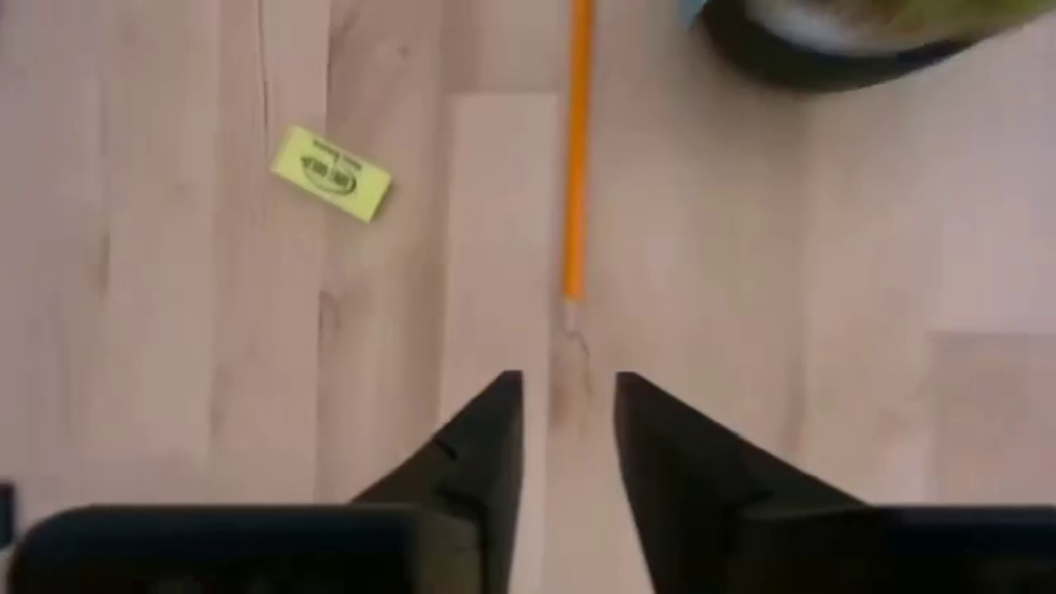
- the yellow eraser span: 4.7cm
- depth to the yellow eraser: 20.8cm
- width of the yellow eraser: 2.0cm
